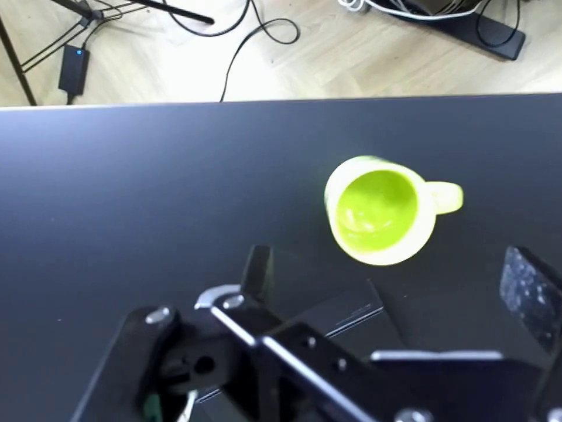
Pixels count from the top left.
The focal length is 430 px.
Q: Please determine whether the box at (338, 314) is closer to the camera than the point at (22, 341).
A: Yes
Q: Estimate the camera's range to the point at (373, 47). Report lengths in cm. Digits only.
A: 111.1
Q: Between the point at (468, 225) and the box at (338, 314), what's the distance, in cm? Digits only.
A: 16.8
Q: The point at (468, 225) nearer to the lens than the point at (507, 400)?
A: No
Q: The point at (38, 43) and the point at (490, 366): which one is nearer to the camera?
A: point at (490, 366)
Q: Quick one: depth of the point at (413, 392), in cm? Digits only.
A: 7.3
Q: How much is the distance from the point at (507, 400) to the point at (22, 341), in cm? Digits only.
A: 53.6
